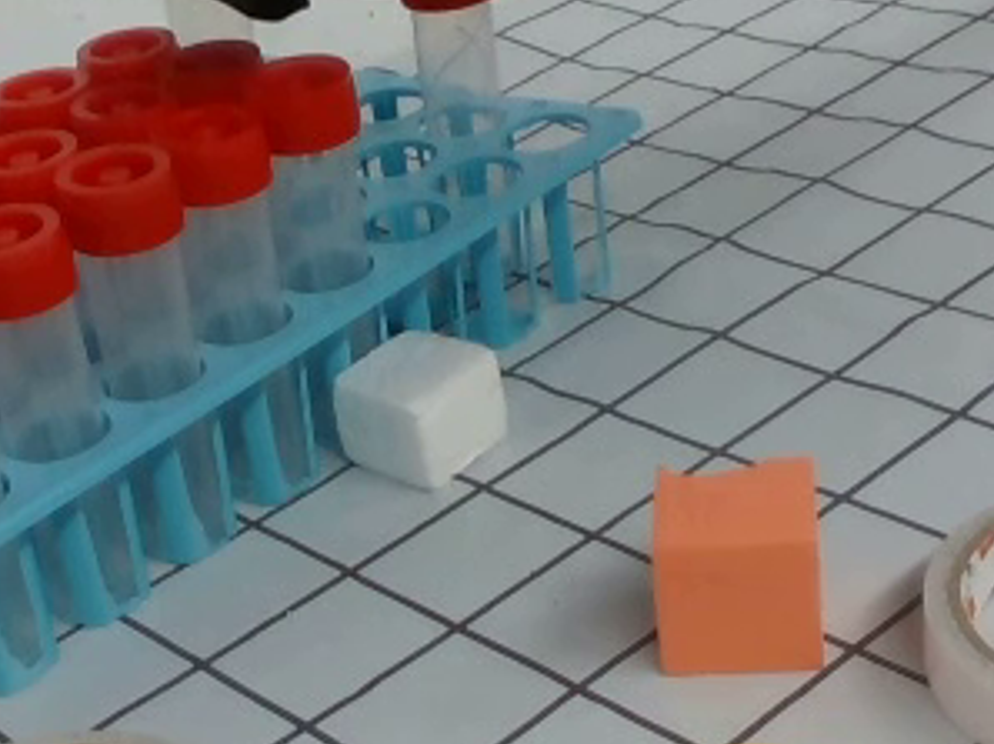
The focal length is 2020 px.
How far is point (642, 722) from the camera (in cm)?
46.9
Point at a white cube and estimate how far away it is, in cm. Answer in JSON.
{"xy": [421, 405], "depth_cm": 54.5}
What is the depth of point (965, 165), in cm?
70.8
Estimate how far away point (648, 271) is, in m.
0.67
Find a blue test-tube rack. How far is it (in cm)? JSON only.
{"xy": [468, 205], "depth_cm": 59.5}
